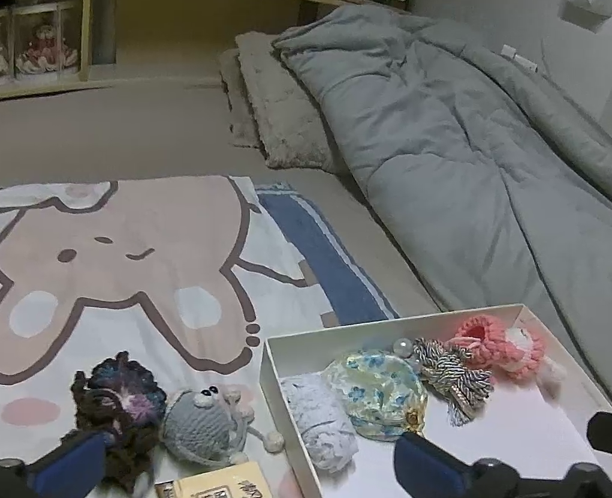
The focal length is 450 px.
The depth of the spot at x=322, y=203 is 72 centimetres.
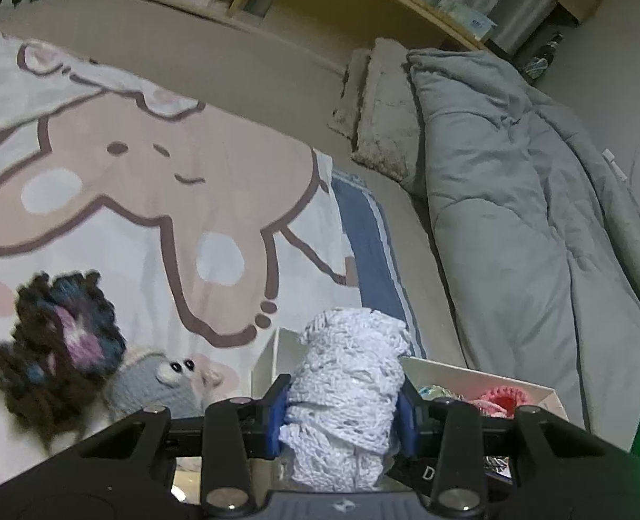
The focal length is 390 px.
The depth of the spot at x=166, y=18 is 71 centimetres.
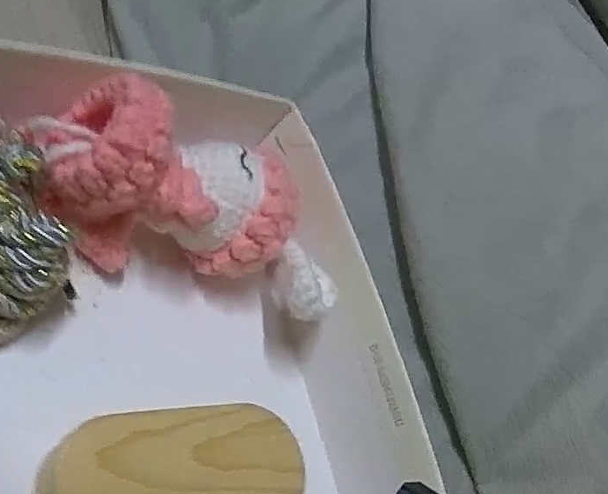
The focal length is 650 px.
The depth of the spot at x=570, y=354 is 24 centimetres.
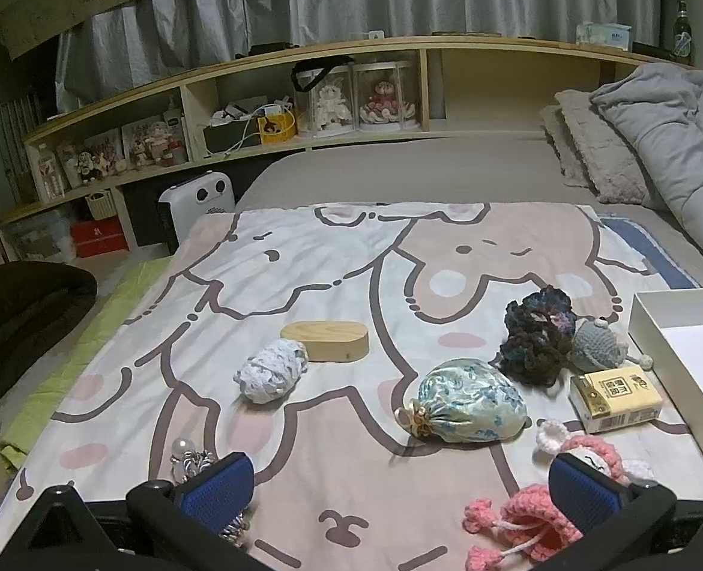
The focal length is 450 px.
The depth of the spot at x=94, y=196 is 139 centimetres.
